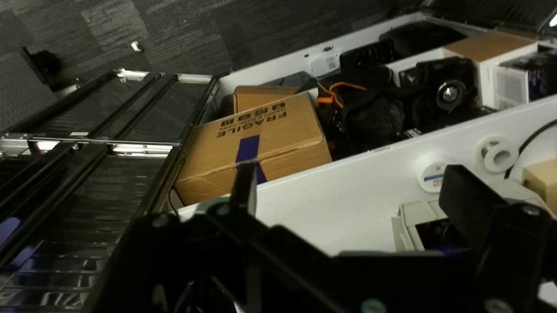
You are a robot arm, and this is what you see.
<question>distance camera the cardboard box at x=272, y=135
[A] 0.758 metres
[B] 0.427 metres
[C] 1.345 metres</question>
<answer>[A] 0.758 metres</answer>
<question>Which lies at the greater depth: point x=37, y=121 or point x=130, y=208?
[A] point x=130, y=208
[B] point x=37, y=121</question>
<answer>[B] point x=37, y=121</answer>
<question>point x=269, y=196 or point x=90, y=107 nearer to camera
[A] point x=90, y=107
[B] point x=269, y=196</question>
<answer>[B] point x=269, y=196</answer>
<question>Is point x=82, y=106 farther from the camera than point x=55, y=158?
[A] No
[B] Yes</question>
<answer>[B] Yes</answer>
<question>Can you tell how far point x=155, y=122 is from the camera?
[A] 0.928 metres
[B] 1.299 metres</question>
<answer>[A] 0.928 metres</answer>
